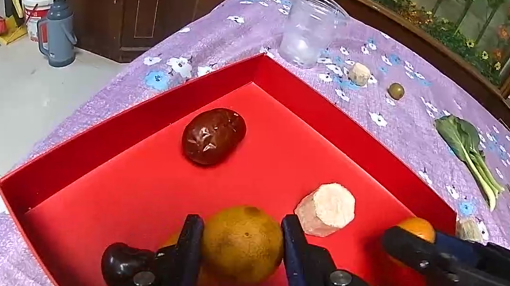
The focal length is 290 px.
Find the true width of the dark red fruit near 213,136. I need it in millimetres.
The dark red fruit near 213,136: about 46 mm.

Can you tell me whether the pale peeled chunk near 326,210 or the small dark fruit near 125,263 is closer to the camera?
The small dark fruit is closest.

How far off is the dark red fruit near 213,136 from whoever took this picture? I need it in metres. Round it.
0.18 m from the camera.

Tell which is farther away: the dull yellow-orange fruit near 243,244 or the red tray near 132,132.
The red tray, I'd say.

